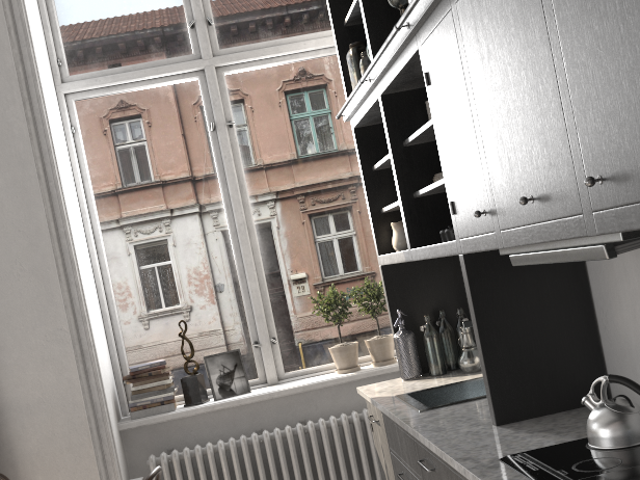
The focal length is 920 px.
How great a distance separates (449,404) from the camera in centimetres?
357

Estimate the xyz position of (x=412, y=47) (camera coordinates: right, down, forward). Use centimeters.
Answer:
(32, -65, 317)

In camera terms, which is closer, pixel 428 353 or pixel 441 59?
pixel 441 59

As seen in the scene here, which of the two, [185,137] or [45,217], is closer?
[45,217]

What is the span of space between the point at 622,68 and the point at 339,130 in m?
3.89

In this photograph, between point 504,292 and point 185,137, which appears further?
point 185,137

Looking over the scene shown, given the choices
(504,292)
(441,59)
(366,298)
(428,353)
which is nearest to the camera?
(441,59)

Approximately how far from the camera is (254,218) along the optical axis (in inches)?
215

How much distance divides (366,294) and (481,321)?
7.73 feet

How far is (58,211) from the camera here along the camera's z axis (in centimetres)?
485

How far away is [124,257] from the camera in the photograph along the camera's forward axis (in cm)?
538

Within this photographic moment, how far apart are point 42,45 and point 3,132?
0.63 metres

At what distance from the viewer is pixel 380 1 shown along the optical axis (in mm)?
3873

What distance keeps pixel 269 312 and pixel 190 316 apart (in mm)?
465

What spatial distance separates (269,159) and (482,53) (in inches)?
123

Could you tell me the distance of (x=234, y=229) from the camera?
17.8ft

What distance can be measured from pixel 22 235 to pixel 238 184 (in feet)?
4.18

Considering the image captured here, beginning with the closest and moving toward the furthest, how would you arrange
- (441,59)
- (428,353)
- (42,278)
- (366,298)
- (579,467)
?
1. (579,467)
2. (441,59)
3. (428,353)
4. (42,278)
5. (366,298)

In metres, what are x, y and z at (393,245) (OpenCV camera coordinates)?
(0.36, 0.03, 4.51)

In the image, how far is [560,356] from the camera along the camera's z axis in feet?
10.0

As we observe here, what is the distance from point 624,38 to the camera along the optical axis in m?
1.67

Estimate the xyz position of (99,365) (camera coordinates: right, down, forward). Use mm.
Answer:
(-1168, 662, 4837)

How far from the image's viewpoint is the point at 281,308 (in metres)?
5.46
